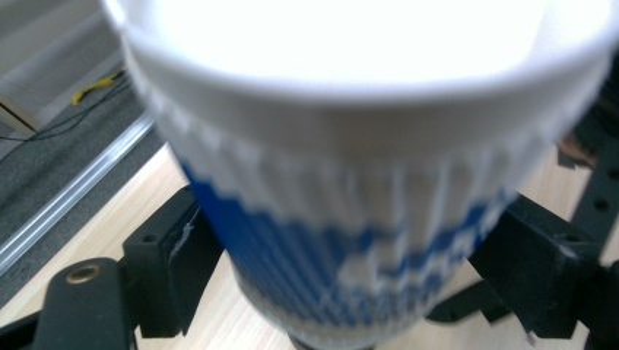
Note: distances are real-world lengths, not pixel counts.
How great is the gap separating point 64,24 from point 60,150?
1.765 feet

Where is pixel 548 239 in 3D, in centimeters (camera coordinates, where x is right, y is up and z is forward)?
(4.8, -1.3, 6.4)

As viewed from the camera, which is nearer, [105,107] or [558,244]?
[558,244]

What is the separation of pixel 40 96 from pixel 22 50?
0.28m

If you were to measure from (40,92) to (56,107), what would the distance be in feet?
0.46

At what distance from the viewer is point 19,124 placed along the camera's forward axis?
1299 mm

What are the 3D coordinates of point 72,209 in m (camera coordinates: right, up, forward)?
(-0.871, -0.125, 1.149)

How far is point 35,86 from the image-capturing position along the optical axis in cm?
144.1

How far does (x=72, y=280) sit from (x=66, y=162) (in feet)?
4.95

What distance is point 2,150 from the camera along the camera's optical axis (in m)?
1.28

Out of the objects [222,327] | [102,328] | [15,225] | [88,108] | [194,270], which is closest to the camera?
[102,328]

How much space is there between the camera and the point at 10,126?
1.30 meters

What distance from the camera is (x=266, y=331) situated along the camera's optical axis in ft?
1.12

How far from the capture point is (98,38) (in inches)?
64.34

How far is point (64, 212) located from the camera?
44.85 inches

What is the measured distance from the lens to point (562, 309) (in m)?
0.06

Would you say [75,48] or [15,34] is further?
[75,48]
